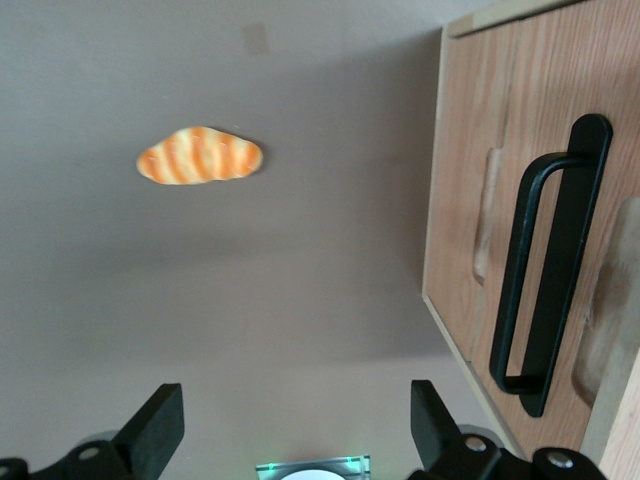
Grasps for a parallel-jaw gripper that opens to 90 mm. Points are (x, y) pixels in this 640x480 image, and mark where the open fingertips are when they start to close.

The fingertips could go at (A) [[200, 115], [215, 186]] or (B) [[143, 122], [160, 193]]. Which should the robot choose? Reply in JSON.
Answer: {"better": "A", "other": "off_balance"}

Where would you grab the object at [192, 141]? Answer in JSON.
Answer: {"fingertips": [[195, 116], [210, 187]]}

